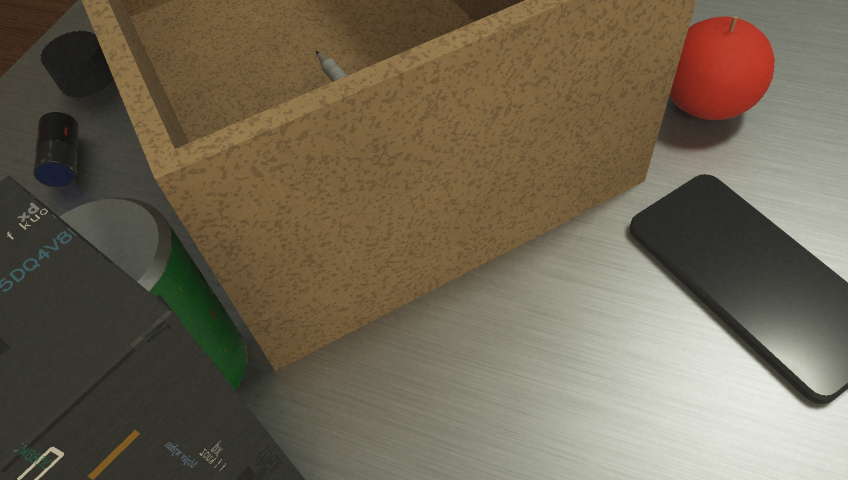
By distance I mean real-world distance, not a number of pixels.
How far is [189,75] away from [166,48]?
0.043 m

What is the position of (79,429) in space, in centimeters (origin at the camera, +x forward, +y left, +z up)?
(16.3, 8.2, -4.5)

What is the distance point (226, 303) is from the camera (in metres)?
0.419

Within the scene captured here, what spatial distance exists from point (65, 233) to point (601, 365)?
0.281 meters

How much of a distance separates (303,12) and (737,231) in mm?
377

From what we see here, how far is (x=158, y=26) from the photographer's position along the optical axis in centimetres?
57.6

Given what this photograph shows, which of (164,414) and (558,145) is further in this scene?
(558,145)

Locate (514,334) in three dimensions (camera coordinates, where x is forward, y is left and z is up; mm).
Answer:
(391, -52, -54)

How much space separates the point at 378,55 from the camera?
532mm

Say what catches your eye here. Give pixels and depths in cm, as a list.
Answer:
- cap (77, 64): 51.6 cm
- phone (754, 281): 38.9 cm

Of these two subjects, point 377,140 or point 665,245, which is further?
point 665,245

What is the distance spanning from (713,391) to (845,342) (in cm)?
7.5

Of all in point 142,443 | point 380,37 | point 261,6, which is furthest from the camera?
point 261,6

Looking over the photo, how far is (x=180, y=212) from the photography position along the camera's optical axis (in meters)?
0.269

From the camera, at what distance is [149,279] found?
287 millimetres

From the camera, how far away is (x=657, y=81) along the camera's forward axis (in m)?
0.368

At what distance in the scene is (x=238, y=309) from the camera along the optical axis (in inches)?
13.08

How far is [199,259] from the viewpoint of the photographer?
0.439 metres
